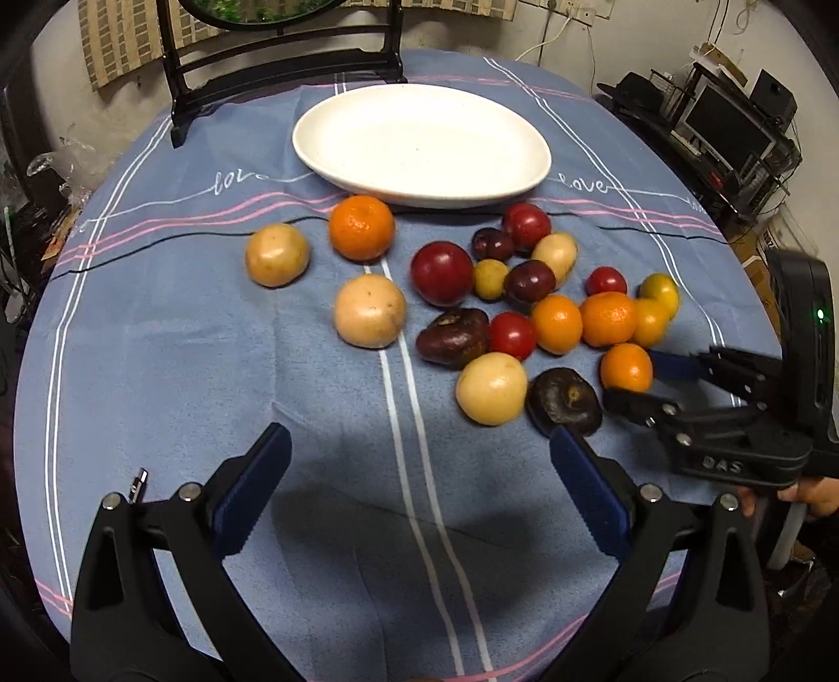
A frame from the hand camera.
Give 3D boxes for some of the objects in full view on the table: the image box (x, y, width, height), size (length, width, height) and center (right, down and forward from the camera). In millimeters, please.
pale yellow fruit: [456, 353, 72, 73], [36, 33, 27], [36, 28, 167] mm
pale yellow fruit: [334, 274, 72, 75], [39, 36, 23], [-28, -15, 184] mm
dark purple fruit: [504, 260, 52, 45], [28, 24, 32], [68, -32, 197] mm
pale yellow fruit: [245, 224, 65, 64], [44, 36, 23], [-94, -55, 195] mm
small yellow fruit: [474, 259, 35, 43], [22, 19, 16], [46, -39, 207] mm

